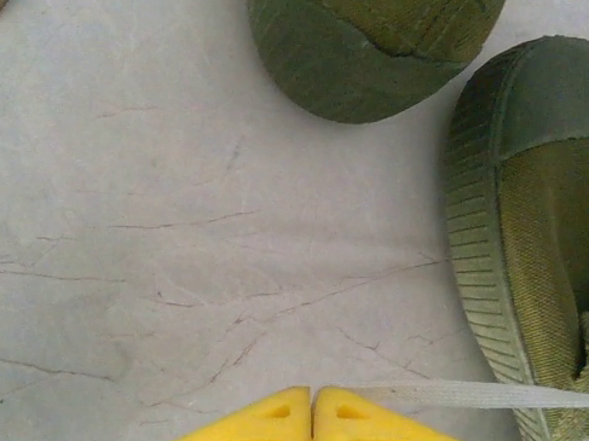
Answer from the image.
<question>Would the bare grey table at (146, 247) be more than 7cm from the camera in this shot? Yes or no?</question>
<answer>yes</answer>
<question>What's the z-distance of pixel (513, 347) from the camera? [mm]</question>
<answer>The depth is 149mm.</answer>
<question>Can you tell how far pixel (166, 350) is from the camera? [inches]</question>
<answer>It's roughly 5.3in from the lens.</answer>
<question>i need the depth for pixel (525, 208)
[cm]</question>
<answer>I'd estimate 14.9cm.</answer>
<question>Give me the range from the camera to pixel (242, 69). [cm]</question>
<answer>The depth is 15.3cm.</answer>
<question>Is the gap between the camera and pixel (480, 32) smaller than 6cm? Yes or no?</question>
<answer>no</answer>
